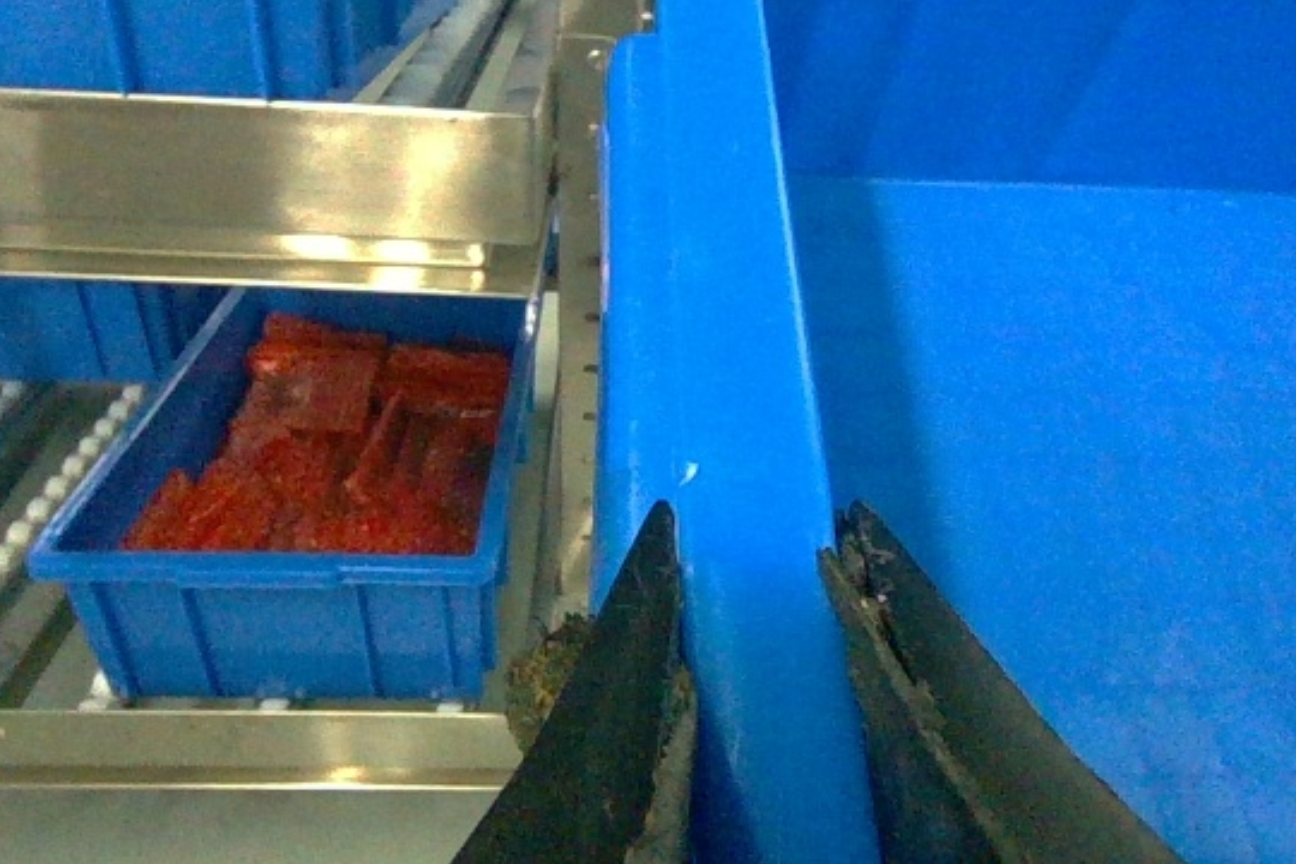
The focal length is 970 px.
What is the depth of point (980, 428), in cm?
28.6
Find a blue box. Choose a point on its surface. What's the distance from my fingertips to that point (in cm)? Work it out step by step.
Where the fingertips would meet: pixel (765, 538), depth ≈ 10.0 cm
Blue box: pixel (277, 625), depth ≈ 76.8 cm
Forward = object depth − fingertip depth = 76.8 − 10.0 = 66.8 cm
Right of the fingertips ≈ -32.9 cm
Down from the fingertips ≈ 22.1 cm
Total distance = √(forward² + right² + down²) = √(66.8² + (-32.9)² + 22.1²) = 77.7 cm
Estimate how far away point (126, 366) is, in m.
0.969
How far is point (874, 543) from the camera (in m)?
0.086
